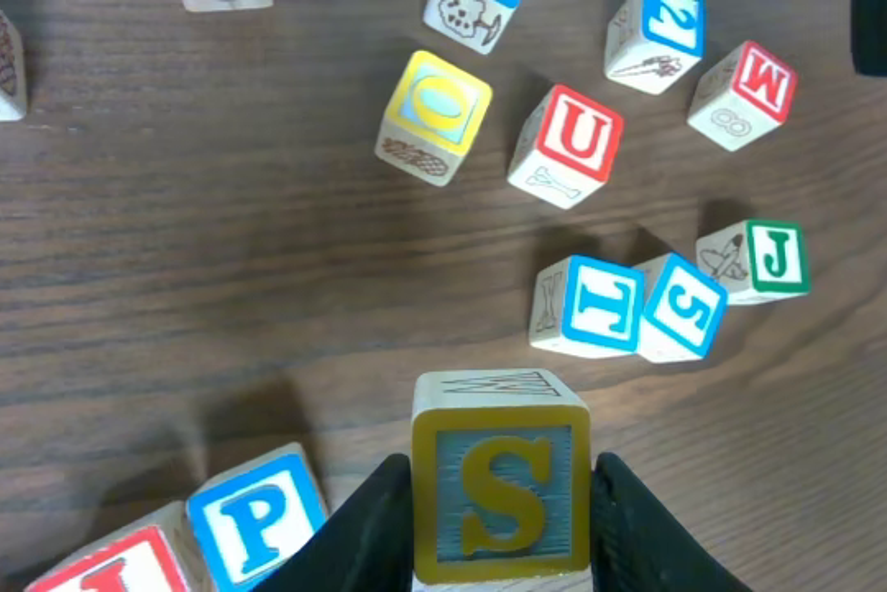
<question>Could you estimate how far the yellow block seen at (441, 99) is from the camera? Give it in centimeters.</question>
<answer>Roughly 17.9 cm.</answer>
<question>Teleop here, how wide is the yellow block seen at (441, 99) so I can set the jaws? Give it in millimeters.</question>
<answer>Roughly 30 mm.</answer>
